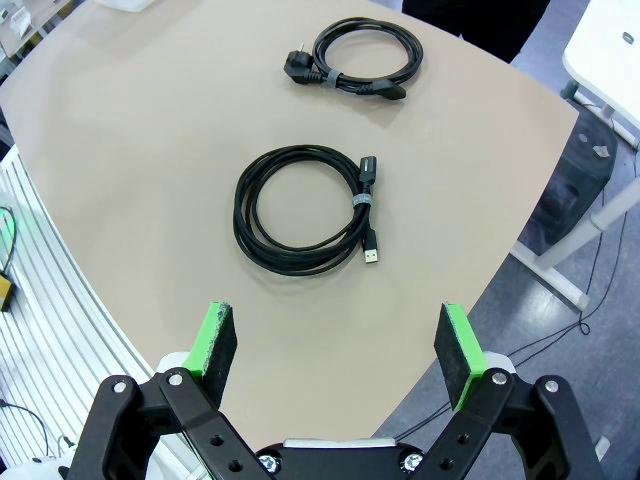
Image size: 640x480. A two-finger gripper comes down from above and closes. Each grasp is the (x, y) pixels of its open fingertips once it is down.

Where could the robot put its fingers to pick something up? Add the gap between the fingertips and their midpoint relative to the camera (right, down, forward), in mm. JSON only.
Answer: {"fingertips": [[324, 99], [342, 68]], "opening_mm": 62, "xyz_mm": [16, -213, 434]}

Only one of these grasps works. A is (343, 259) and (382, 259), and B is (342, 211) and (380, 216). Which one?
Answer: B

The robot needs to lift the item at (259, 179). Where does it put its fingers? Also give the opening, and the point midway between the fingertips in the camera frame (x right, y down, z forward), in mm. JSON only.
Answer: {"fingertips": [[344, 206], [380, 205]], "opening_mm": 38, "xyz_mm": [43, -44, 375]}

